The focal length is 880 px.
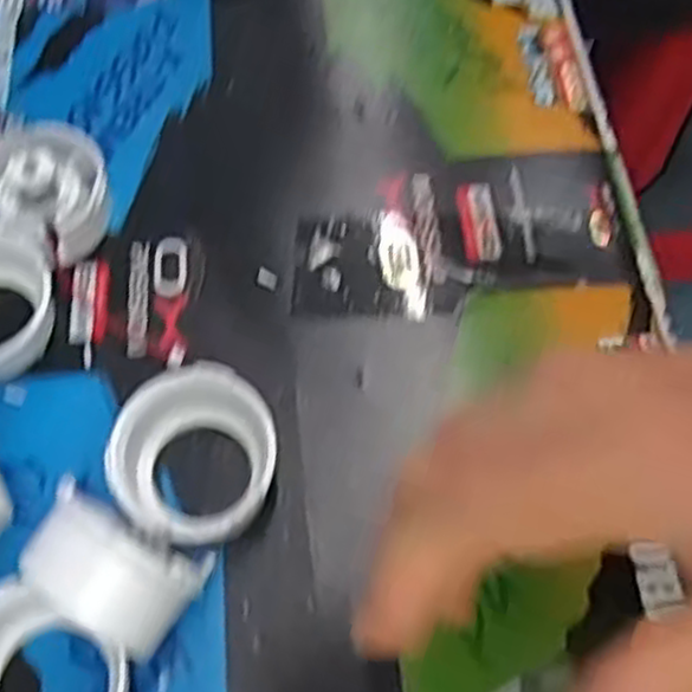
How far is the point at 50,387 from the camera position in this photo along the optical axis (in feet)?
1.05

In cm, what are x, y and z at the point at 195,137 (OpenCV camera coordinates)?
(-6.5, -9.1, 37.2)

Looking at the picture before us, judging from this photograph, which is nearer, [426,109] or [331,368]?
[331,368]

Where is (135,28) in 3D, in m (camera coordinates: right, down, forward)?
(-0.099, -0.150, 0.395)

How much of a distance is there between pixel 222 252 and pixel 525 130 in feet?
0.44

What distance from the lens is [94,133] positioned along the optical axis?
0.37 meters

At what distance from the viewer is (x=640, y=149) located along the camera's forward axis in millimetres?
785

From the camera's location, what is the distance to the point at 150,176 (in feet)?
1.18

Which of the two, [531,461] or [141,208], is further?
[141,208]

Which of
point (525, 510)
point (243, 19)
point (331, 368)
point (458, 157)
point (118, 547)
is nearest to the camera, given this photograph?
point (525, 510)

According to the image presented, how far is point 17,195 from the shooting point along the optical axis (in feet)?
1.07

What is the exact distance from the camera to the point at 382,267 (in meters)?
0.34

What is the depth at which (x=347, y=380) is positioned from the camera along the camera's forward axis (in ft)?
1.06

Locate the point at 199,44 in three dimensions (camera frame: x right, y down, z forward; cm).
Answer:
(-6.8, -14.0, 39.0)

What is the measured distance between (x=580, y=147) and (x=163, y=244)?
0.17 meters

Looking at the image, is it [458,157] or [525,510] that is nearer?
[525,510]

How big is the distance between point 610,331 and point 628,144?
51.2 cm

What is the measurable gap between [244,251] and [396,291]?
0.06 meters

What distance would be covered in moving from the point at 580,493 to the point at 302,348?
5.94 inches

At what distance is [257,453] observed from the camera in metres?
0.31

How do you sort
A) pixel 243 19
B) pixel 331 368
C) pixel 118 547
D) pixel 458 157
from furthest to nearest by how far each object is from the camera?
pixel 243 19 → pixel 458 157 → pixel 331 368 → pixel 118 547

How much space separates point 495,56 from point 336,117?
7.5 cm

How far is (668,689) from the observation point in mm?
211
